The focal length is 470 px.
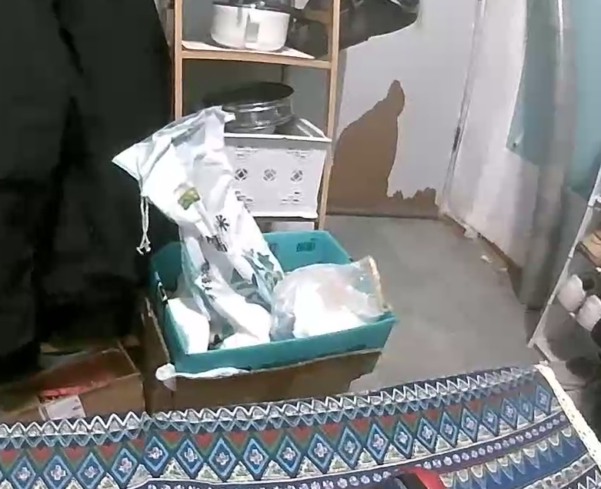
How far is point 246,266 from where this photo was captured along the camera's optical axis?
0.691 metres

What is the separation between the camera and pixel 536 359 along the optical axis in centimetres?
134.0

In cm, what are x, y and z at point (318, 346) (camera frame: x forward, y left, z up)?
(67.5, -2.7, -14.6)

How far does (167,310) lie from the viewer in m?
0.645

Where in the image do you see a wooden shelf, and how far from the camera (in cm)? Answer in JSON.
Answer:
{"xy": [254, 56], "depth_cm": 80.4}

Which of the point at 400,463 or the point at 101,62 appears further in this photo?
the point at 101,62

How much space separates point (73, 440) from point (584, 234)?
134.5 cm

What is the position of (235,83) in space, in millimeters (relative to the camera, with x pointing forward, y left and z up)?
(1046, 133, 375)

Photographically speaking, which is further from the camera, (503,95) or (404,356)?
(503,95)

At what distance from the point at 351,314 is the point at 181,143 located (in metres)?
0.362

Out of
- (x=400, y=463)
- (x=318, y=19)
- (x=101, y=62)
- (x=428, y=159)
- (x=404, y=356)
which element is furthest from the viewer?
(x=428, y=159)

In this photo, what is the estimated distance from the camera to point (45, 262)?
25.33 inches

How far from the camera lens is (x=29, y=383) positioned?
0.716m

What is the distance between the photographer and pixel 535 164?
1.689 meters

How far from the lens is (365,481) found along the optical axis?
0.455 m

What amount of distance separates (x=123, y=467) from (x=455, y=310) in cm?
129.2

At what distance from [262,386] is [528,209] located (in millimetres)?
1501

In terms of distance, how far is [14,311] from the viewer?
0.555 metres
